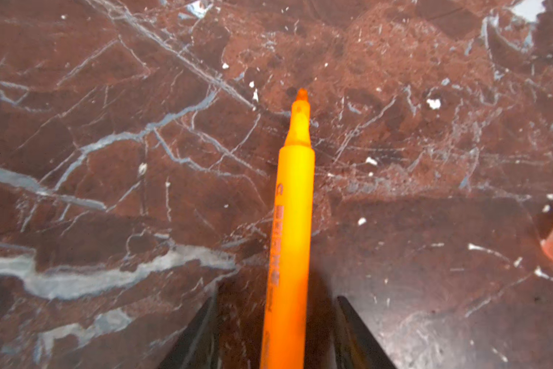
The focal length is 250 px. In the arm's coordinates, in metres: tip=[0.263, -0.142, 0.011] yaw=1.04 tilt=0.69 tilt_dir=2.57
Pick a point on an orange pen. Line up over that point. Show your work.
Orange pen: pixel (288, 271)
Spot straight below the gripper: (274, 313)
Error right in the picture ≈ 0.005 m
Error up in the picture ≈ 0.015 m
Picture right, in the arm's axes = (cos(yaw), sin(yaw)) = (cos(1.04), sin(1.04)) = (0.506, 0.862)
Picture up, in the arm's axes = (-sin(yaw), cos(yaw)) = (-0.862, 0.506)
Move = error right × picture right + error up × picture up = 0.005 × (0.506, 0.862) + 0.015 × (-0.862, 0.506) = (-0.010, 0.012) m
New position = tip + move = (0.263, -0.142) + (-0.010, 0.012) = (0.253, -0.130) m
Distance to move = √((-0.010)² + 0.012²) = 0.016 m
Already lined up (within 0.02 m)? 0.016 < 0.02, so yes
